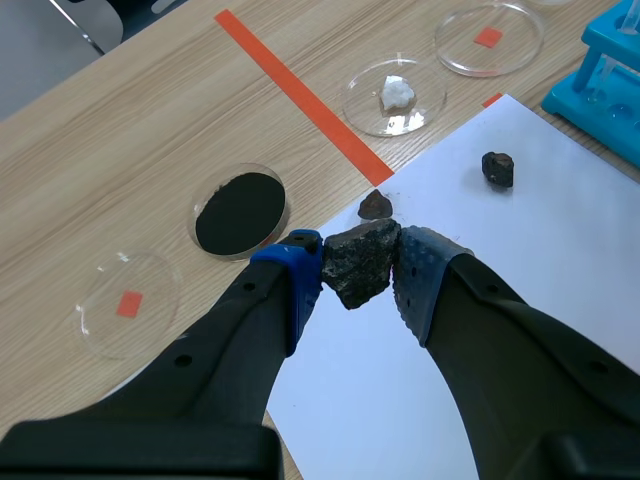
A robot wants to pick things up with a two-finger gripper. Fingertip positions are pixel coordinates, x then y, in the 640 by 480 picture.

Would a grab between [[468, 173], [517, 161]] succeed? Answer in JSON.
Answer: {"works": true}

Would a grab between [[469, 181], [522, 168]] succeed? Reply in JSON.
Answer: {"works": true}

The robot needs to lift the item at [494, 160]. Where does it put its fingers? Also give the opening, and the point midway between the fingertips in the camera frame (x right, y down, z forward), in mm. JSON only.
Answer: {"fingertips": [[464, 168], [529, 181]], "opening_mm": 47, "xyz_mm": [128, -54, 291]}

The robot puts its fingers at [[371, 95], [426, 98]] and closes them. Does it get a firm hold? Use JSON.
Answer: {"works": true}

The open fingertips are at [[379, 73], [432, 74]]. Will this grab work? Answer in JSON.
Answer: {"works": false, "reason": "misses"}

